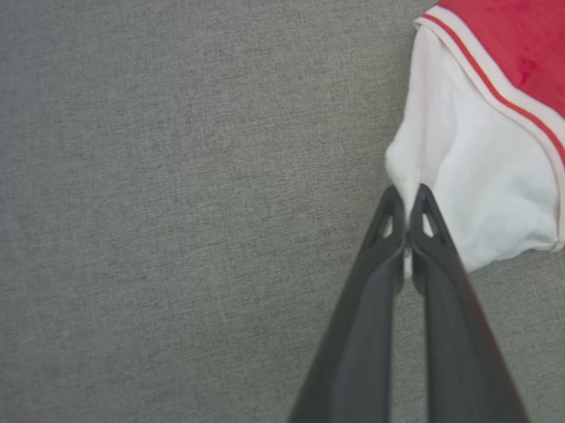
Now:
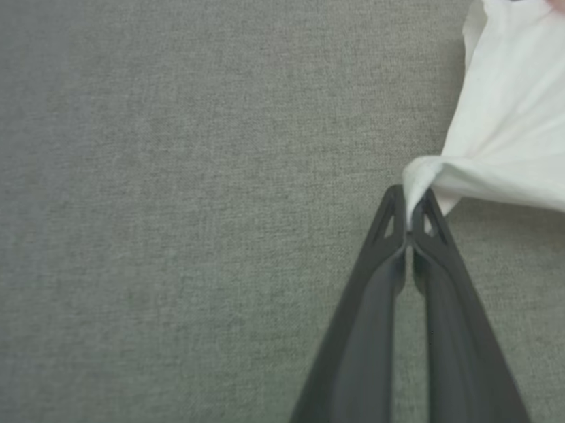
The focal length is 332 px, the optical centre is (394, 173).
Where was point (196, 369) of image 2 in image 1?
[106, 413]
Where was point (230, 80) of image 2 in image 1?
[76, 167]
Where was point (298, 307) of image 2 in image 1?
[170, 362]
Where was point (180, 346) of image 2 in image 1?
[91, 400]
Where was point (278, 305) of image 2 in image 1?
[155, 363]
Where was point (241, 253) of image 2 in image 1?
[119, 328]
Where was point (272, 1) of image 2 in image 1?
[101, 63]
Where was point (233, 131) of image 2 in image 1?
[89, 221]
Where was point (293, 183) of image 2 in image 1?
[149, 264]
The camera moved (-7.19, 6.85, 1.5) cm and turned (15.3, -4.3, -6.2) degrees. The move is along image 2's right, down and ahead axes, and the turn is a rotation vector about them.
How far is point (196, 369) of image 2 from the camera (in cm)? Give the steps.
In image 1: (106, 413)
Lens distortion: too large to triangulate
Depth by eye ≈ 10.9 cm
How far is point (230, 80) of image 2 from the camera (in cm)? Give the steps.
In image 1: (76, 167)
Lens distortion: too large to triangulate
Depth by eye ≈ 15.5 cm
